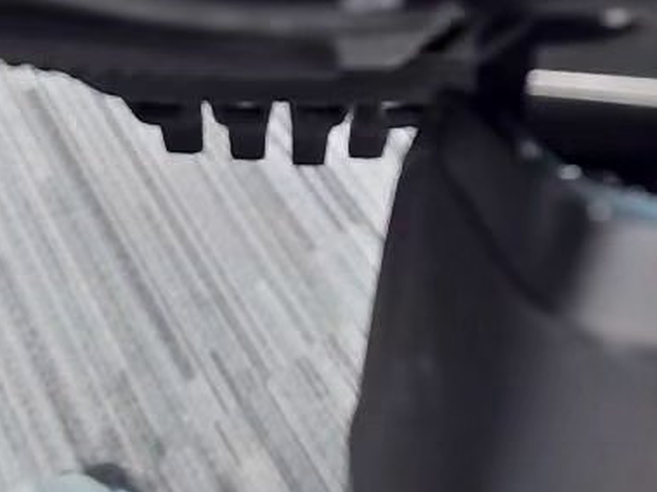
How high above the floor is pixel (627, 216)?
~59.2 cm
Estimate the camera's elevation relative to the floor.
~62.5 cm
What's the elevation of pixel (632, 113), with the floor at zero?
~59.1 cm
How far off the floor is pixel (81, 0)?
~59.0 cm
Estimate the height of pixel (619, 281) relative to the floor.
~58.8 cm
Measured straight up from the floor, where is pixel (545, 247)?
~58.6 cm
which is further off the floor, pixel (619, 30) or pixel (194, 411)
pixel (619, 30)
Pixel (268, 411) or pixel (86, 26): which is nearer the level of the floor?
pixel (268, 411)
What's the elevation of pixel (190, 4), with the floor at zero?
~59.1 cm
